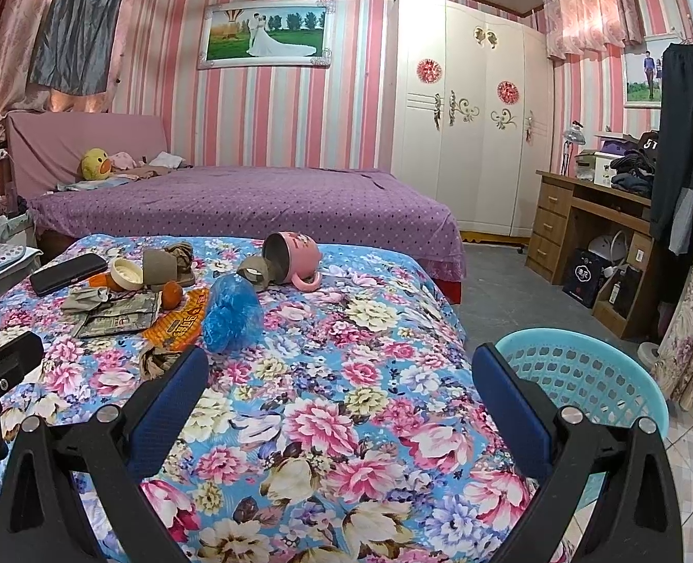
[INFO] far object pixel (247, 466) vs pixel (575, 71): Pixel (575, 71).
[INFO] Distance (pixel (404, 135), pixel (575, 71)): 1.8 m.
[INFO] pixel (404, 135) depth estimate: 2.3 m.
